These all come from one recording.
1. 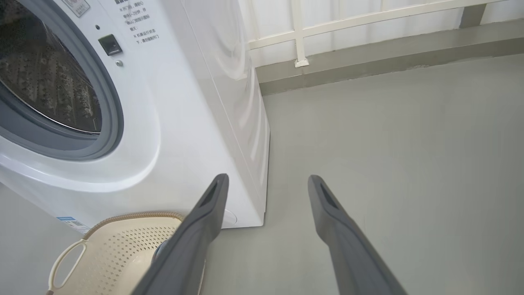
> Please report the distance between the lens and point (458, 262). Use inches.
13.7
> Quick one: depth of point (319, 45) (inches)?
42.2
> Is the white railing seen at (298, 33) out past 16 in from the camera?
yes
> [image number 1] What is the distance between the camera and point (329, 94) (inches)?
35.4
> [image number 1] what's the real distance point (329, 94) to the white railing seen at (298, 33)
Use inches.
13.1
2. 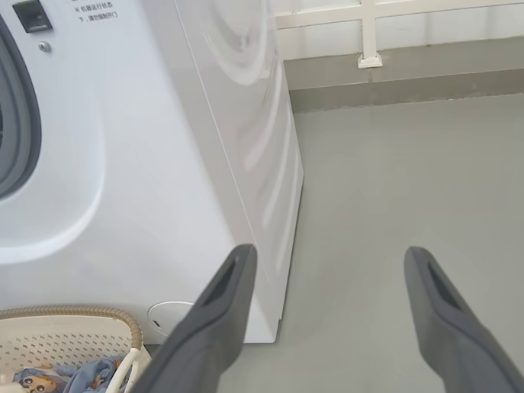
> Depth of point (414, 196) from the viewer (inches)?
27.6
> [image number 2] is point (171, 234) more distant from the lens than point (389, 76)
no
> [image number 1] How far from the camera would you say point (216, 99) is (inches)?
11.9
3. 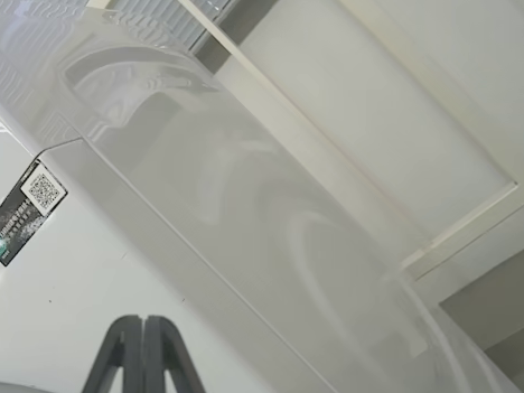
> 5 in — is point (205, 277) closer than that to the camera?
no
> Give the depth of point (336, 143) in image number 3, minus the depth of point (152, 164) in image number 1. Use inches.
30.3
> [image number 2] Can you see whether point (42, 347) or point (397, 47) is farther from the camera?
point (397, 47)
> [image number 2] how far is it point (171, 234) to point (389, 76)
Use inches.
32.1
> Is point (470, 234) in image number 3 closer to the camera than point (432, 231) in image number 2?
no
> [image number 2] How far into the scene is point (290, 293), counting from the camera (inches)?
23.5
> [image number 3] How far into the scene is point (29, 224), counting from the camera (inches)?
11.0
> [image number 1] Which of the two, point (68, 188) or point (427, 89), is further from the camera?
point (427, 89)
